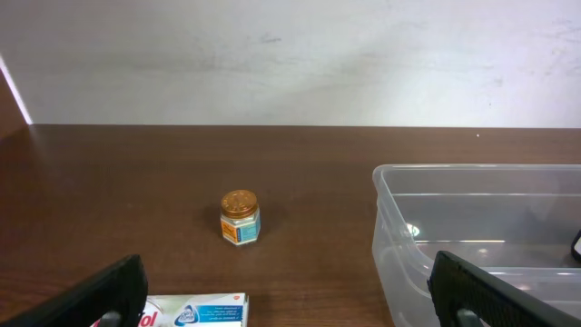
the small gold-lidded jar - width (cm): 4.3
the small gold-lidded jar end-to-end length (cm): 6.1
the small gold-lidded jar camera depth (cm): 31.8
